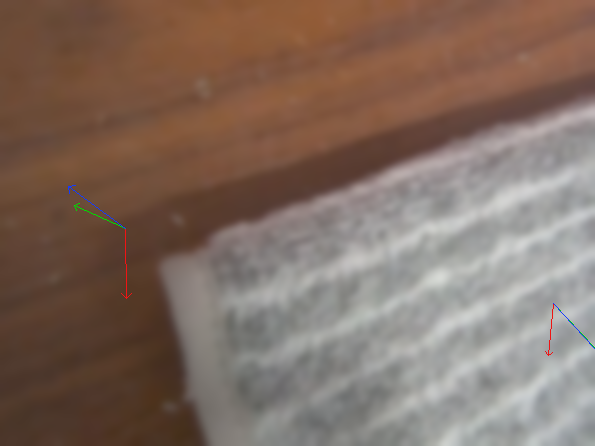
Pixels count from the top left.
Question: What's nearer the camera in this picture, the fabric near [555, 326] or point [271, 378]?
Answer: Point [271, 378], it seems.

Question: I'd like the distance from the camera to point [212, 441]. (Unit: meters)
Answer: I'd estimate 0.114 m.

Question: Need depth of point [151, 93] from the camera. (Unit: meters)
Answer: Its depth is about 0.117 m.

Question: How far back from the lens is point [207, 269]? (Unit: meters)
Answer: About 0.110 m from the camera.

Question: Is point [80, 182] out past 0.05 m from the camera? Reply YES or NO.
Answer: YES

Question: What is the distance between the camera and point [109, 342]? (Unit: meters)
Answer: Estimated at 0.115 m.

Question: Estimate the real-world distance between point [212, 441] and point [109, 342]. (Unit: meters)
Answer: Looks like 0.029 m.

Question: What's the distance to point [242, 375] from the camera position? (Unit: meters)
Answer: 0.113 m or so.

